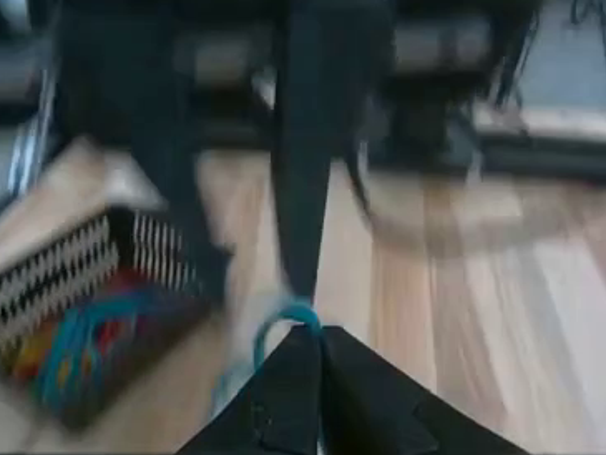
Q: Let me know the depth of the spot at [425, 123].
A: 548 mm B: 947 mm
A: A
Q: Let me know the depth of the spot at [444, 146].
A: 549 mm B: 1201 mm C: 2630 mm
A: A
Q: Let me know the depth of the spot at [533, 210].
A: 264 mm B: 139 mm C: 502 mm
A: C
Q: Let me know the depth of the spot at [92, 402].
A: 169 mm B: 104 mm C: 277 mm
A: C
